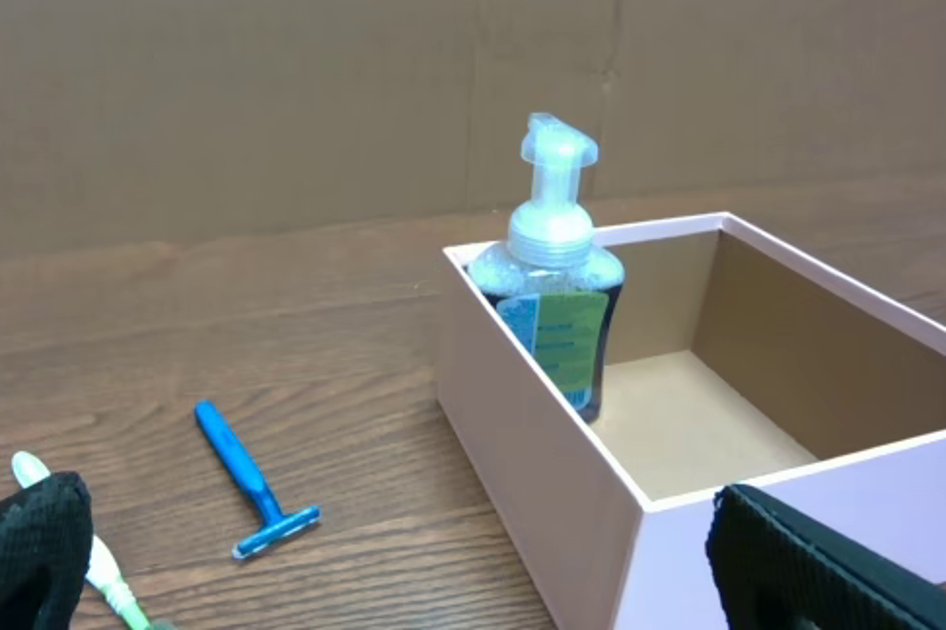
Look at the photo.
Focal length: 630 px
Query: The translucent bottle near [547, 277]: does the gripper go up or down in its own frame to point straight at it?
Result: It's down in the gripper's frame.
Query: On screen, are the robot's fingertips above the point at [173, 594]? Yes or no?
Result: Yes.
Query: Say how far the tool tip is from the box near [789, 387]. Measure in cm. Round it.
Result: Around 35 cm, I'd say.
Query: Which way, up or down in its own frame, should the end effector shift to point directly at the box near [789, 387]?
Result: In the tool frame, pointing straight at the box near [789, 387] requires the gripper to move down.
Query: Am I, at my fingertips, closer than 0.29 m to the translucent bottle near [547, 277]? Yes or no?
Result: Yes
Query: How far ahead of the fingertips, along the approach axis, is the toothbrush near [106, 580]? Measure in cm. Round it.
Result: 11 cm more.
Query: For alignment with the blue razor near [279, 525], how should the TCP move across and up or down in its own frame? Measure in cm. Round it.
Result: It's 6 cm to the left and 16 cm down in the gripper's frame.
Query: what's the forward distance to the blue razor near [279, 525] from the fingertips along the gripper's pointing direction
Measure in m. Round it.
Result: 0.14 m from the fingertips.
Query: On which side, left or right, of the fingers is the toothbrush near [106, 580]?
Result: I'd say left.
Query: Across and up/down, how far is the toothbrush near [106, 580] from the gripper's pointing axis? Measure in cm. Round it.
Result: To line the gripper up with the toothbrush near [106, 580] in its own frame, it should move 13 cm to the left and 16 cm down.
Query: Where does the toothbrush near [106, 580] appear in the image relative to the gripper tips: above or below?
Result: In the image, the toothbrush near [106, 580] is below the gripper tips.
